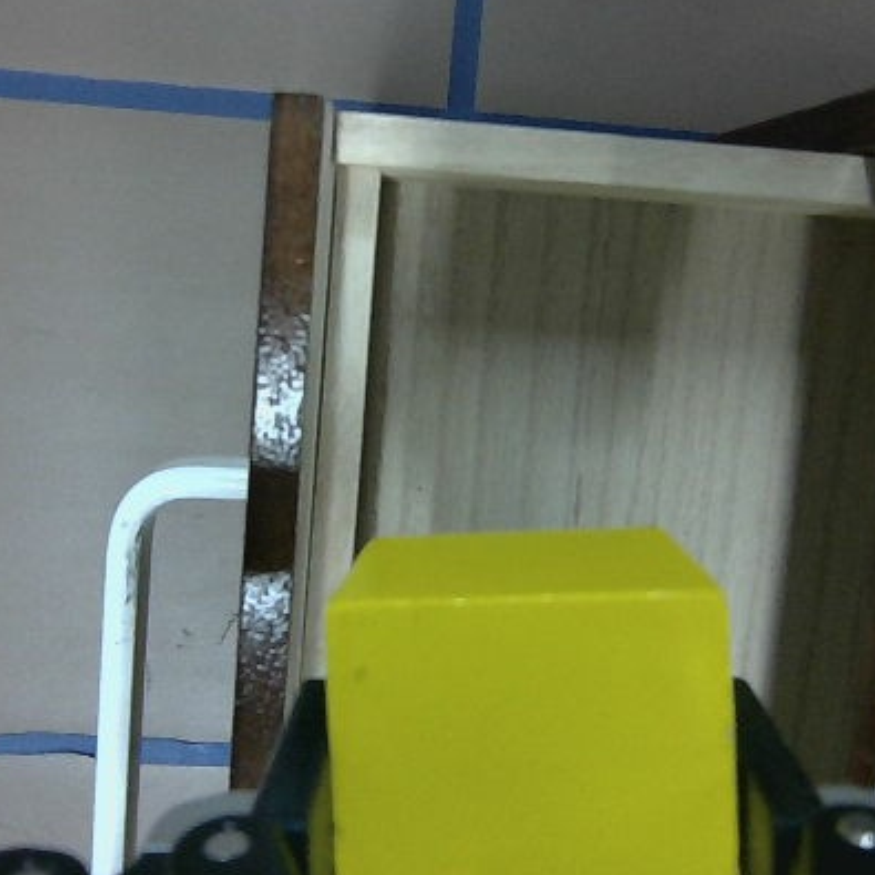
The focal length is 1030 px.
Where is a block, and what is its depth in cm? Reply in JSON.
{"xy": [530, 694], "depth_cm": 12.5}
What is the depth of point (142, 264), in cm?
36.7
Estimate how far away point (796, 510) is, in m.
0.245
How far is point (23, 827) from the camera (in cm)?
38.7
